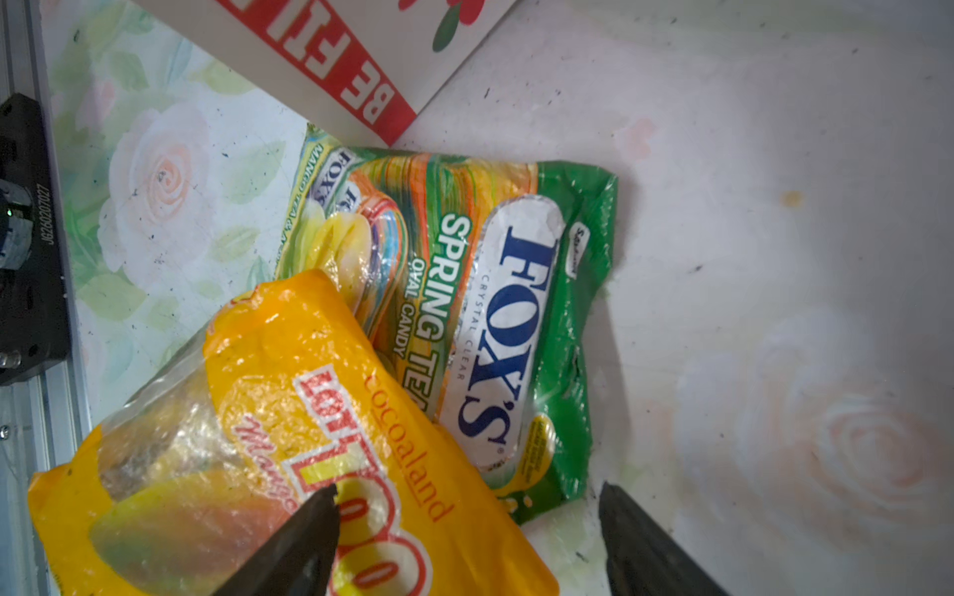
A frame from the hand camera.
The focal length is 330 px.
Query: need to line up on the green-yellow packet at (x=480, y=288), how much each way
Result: 0.6 cm to the right / 4.0 cm up
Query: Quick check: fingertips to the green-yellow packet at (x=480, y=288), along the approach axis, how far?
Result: Approximately 5.3 cm
